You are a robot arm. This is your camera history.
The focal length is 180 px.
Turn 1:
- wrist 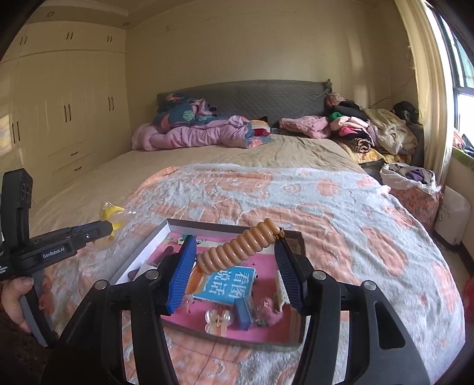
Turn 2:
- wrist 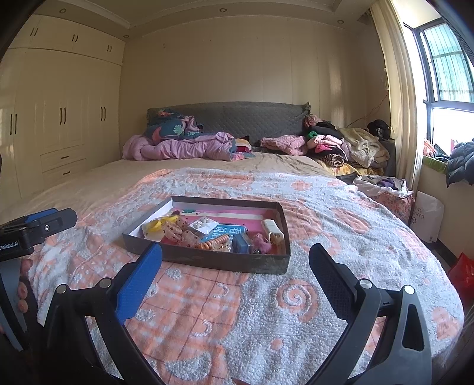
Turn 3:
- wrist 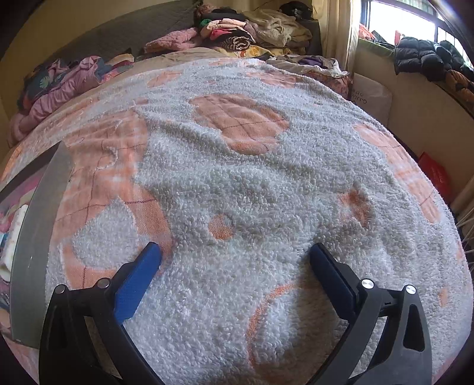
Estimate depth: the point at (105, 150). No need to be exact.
~6 inches
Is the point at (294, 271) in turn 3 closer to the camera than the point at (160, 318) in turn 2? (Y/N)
Y
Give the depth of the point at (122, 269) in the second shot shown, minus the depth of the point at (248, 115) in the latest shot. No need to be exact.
-4 inches
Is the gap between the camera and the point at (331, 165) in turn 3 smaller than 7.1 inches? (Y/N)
Y
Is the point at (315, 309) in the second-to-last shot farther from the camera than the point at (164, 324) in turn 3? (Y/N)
Y
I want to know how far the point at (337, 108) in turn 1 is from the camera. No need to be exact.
~55 inches
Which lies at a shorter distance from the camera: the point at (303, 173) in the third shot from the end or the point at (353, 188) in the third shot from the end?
the point at (353, 188) in the third shot from the end
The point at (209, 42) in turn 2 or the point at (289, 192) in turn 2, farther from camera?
the point at (209, 42) in turn 2
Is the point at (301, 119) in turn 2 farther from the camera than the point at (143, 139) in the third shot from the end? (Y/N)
Y
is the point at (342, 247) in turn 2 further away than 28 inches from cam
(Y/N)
N
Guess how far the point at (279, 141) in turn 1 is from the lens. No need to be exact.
~54 inches
